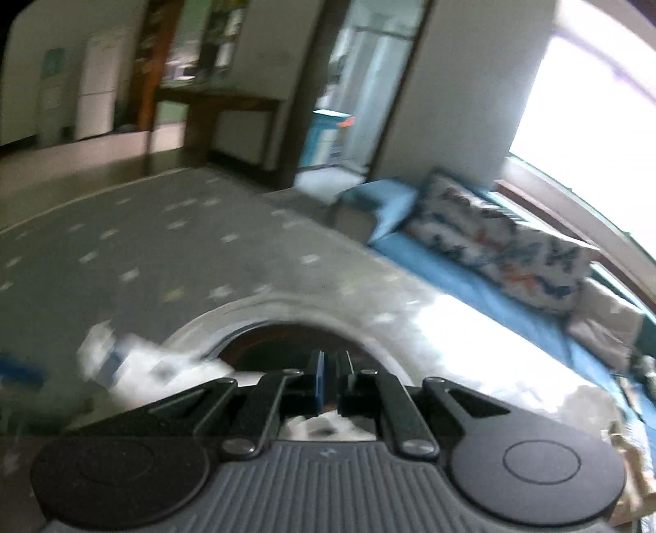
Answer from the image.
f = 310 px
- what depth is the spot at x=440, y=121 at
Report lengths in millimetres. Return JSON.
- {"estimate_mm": 1654}
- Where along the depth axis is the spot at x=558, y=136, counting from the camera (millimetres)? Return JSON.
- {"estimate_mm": 1763}
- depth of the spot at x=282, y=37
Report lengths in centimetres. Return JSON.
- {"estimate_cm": 186.3}
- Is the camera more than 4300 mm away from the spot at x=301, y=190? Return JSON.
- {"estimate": false}
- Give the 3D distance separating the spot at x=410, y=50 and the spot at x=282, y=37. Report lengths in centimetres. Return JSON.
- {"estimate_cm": 108.6}
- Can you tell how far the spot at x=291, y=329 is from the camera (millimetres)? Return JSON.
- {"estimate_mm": 367}
